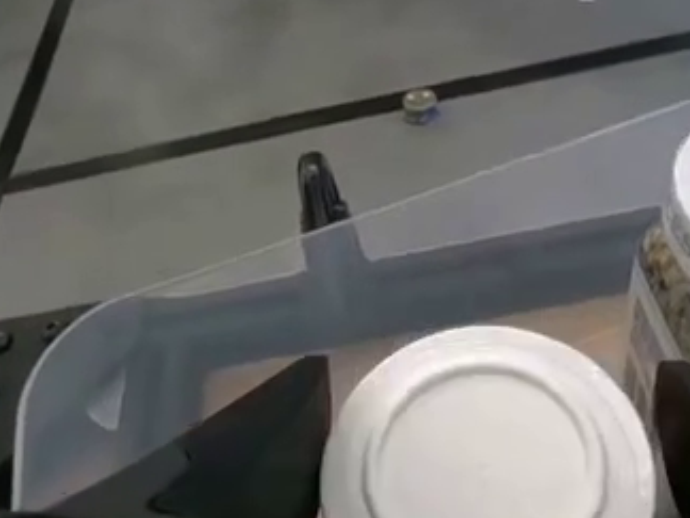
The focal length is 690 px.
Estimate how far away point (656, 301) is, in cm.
13.8
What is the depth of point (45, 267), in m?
1.507
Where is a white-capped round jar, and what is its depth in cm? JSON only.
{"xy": [488, 489], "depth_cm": 8.6}
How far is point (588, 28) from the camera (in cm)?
178.5
